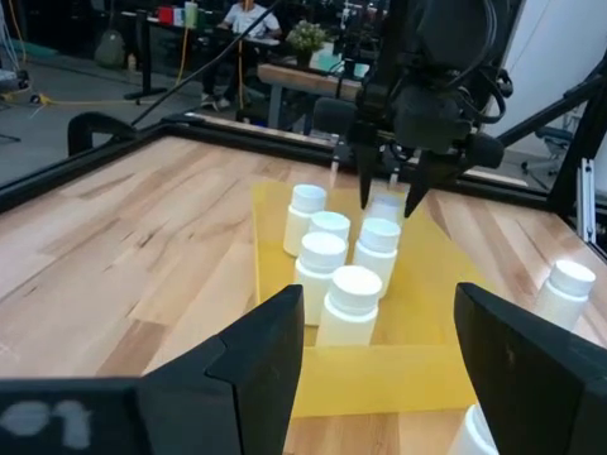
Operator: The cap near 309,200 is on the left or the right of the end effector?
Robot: That's left.
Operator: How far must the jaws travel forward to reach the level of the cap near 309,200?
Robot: 302 millimetres along the approach axis.
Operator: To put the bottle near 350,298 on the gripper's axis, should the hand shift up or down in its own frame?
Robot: You'd move down.
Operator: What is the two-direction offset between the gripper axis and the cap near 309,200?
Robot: Shift 49 millimetres to the left and 55 millimetres down.
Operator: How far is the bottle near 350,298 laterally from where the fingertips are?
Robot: It comes to 8 millimetres to the left.
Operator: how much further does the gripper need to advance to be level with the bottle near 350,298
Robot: 146 millimetres.
